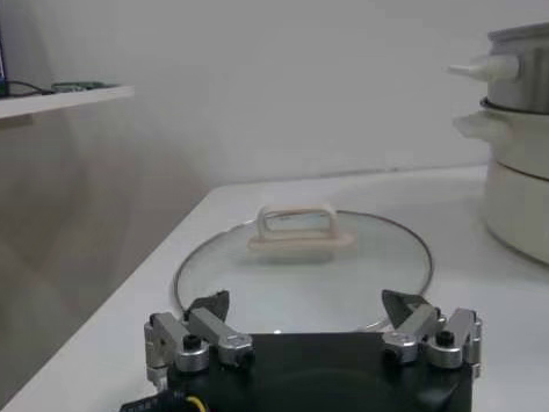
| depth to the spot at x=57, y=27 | 742 millimetres. |
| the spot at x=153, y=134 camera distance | 783 millimetres. |
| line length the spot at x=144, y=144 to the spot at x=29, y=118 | 265 millimetres. |
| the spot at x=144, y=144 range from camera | 794 millimetres. |
